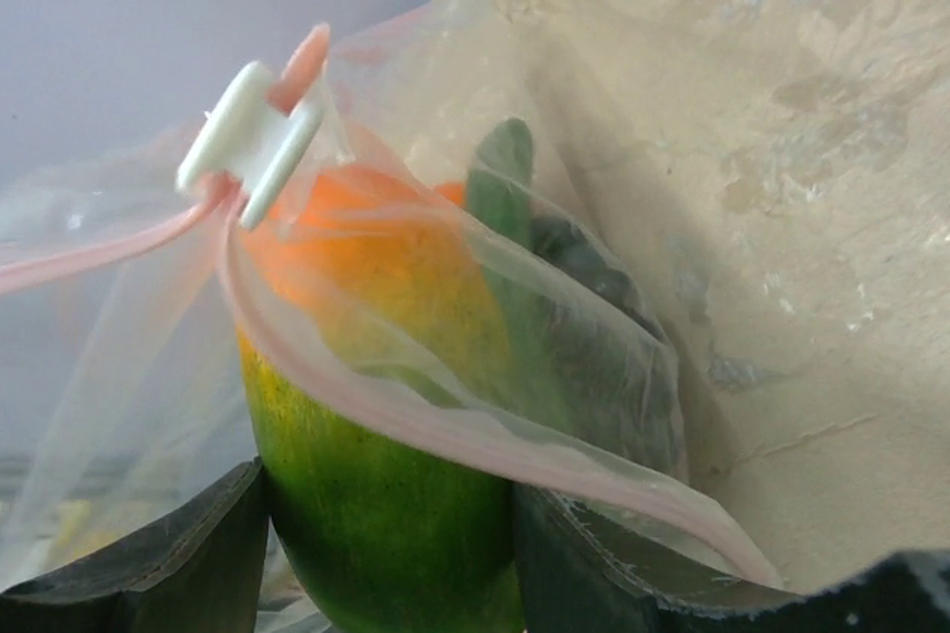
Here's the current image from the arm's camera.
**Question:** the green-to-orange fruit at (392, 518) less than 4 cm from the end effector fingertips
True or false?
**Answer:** true

